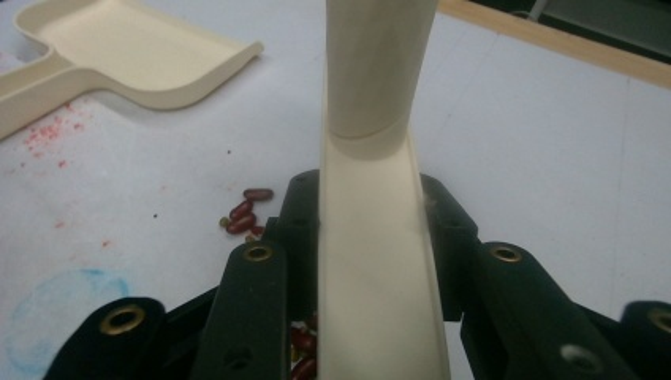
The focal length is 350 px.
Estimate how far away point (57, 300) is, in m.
0.157
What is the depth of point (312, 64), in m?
0.284
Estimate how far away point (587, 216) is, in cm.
20.9
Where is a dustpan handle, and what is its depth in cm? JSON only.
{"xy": [48, 83], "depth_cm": 21.8}
